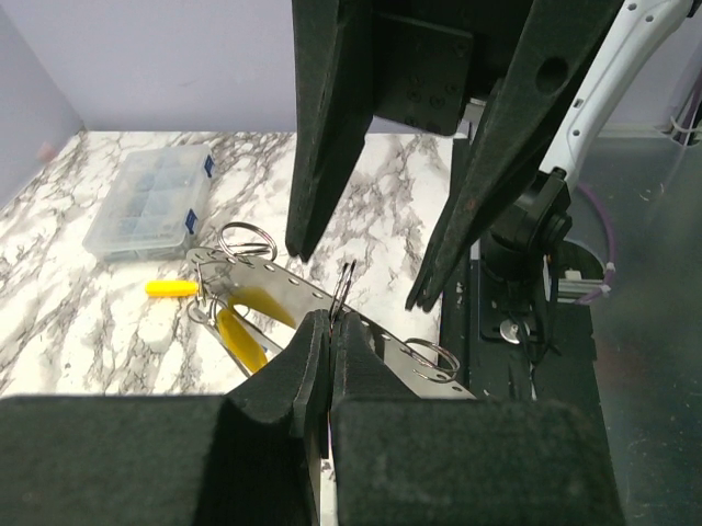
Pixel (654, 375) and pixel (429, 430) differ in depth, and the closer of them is pixel (429, 430).
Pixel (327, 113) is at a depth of 137mm.
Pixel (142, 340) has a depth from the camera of 503mm.
